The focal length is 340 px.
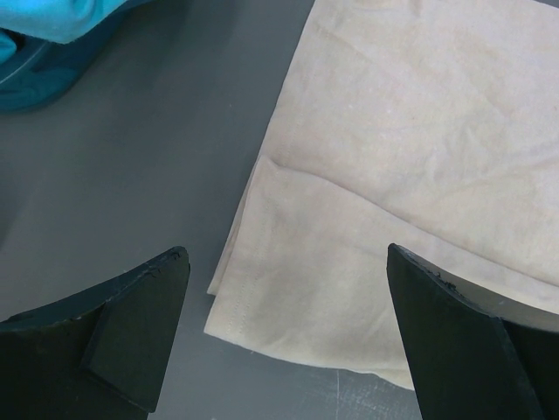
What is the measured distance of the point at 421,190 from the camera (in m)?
0.250

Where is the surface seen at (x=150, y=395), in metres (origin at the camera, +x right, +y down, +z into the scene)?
(-0.043, 0.060, 0.109)

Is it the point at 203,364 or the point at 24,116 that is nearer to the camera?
the point at 203,364

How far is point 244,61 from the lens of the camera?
0.865ft

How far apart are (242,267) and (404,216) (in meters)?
0.122

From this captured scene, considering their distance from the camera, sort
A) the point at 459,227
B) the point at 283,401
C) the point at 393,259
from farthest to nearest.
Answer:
1. the point at 459,227
2. the point at 283,401
3. the point at 393,259

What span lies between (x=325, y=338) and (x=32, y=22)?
0.760 feet

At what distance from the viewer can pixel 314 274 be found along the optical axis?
0.777ft

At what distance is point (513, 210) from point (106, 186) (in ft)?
0.978

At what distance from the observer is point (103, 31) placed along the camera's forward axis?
23.8 centimetres

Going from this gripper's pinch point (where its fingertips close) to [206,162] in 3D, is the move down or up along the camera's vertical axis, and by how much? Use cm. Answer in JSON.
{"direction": "up", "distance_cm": 5.4}

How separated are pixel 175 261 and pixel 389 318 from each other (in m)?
0.162

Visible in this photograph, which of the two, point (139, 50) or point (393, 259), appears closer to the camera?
point (393, 259)

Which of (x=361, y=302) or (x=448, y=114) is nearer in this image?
(x=361, y=302)

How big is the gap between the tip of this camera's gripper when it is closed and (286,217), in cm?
9.5

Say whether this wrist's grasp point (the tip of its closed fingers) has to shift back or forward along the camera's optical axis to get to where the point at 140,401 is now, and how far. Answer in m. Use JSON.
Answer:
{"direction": "back", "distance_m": 0.047}

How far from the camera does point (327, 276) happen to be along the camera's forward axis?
0.237 meters

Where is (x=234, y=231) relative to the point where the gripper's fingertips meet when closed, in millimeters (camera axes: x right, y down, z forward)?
(-36, -4, 92)

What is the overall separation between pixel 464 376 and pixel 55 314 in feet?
0.321

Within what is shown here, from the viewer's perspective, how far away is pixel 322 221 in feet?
0.799

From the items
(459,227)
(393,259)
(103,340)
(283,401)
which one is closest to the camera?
(103,340)

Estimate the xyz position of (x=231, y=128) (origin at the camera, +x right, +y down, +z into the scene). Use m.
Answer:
(-0.039, -0.061, 0.255)

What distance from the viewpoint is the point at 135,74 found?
25.8cm

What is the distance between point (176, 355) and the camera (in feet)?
0.745

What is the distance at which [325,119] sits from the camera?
0.844 feet

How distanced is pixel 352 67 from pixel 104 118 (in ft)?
0.630

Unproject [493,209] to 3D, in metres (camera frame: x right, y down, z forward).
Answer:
(0.155, -0.001, 0.250)
